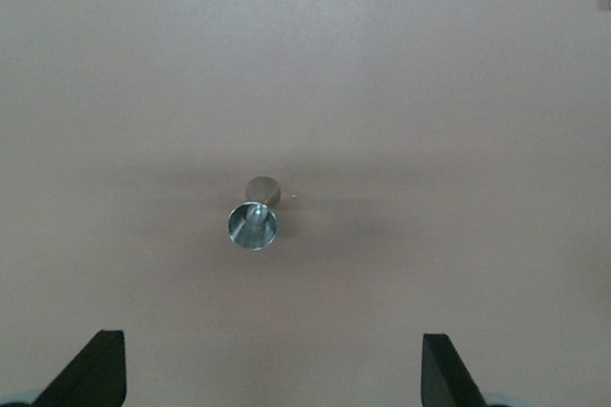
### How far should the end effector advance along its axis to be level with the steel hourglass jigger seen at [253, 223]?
322 mm

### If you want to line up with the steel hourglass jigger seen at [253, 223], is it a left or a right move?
Left

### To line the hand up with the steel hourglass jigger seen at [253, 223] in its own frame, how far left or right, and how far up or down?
Left: 43 mm, down: 36 mm

